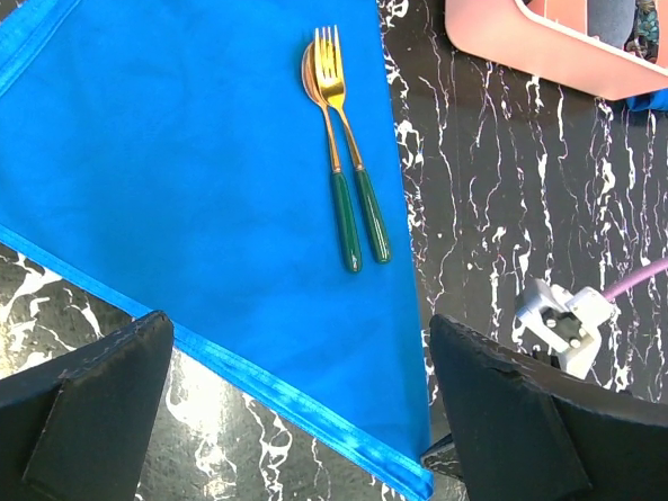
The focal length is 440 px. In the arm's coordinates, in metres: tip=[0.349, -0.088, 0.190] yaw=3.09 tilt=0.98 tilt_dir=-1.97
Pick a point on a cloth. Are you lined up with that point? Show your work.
Cloth: at (135, 135)
Where the gripper would land, going straight down: (190, 298)
Error right in the picture: about -0.040 m
Error up in the picture: about 0.108 m
Picture right, in the arm's axes = (cos(yaw), sin(yaw)) = (cos(3.09), sin(3.09)) = (-0.999, 0.052)
Picture up, in the arm's axes = (-sin(yaw), cos(yaw)) = (-0.052, -0.999)
Move = error right * picture right + error up * picture up = -0.040 * (-0.999, 0.052) + 0.108 * (-0.052, -0.999) = (0.034, -0.110) m
Target = tip + move = (0.349, -0.088) + (0.034, -0.110) = (0.383, -0.198) m
Length of the move = sqrt(0.034^2 + (-0.110)^2) = 0.115 m
Lined up (within 0.02 m)? 0.115 >= 0.02, so no
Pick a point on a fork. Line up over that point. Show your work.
Fork: at (328, 59)
Where the gripper would land, going straight down: (190, 298)
Error right in the picture: about 0.098 m
Error up in the picture: about 0.187 m
Picture right, in the arm's axes = (cos(yaw), sin(yaw)) = (cos(3.09), sin(3.09)) = (-0.999, 0.052)
Picture up, in the arm's axes = (-sin(yaw), cos(yaw)) = (-0.052, -0.999)
Move = error right * picture right + error up * picture up = 0.098 * (-0.999, 0.052) + 0.187 * (-0.052, -0.999) = (-0.108, -0.182) m
Target = tip + move = (0.349, -0.088) + (-0.108, -0.182) = (0.241, -0.270) m
Length of the move = sqrt((-0.108)^2 + (-0.182)^2) = 0.212 m
Lined up to begin with (within 0.02 m)? 0.212 >= 0.02, so no
